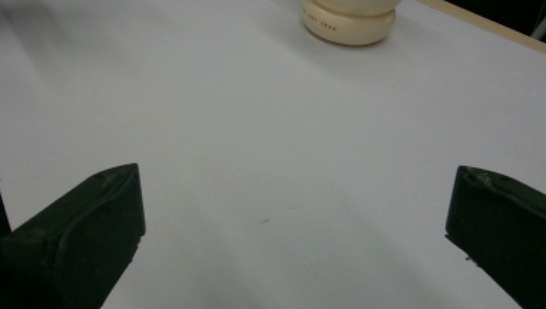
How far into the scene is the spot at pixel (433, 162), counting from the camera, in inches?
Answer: 9.1 inches.
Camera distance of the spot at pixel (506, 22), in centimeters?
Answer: 155.3 centimeters.
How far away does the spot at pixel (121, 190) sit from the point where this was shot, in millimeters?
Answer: 73 millimeters.
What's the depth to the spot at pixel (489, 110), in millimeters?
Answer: 278 millimeters.
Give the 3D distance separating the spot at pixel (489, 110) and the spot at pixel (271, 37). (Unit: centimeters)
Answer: 21.9 centimeters.
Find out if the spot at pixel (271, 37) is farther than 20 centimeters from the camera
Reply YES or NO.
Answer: YES.
